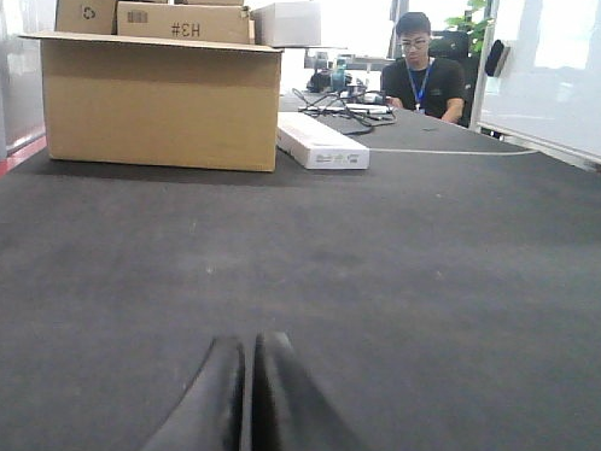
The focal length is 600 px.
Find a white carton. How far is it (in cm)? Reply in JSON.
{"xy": [315, 144], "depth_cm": 129.0}
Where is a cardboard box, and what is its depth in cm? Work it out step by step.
Pixel: (127, 100)
Edge pixels: (44, 94), (276, 108)
Apparent span = √((276 - 44)² + (108 - 94)²) = 232 px
Real span ≈ 44.5 cm
Depth = focal length · real span / apparent span = 600 · 44.5 / 232 = 115.1 cm
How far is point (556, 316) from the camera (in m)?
0.62
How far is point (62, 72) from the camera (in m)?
1.13
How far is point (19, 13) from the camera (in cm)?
136.0
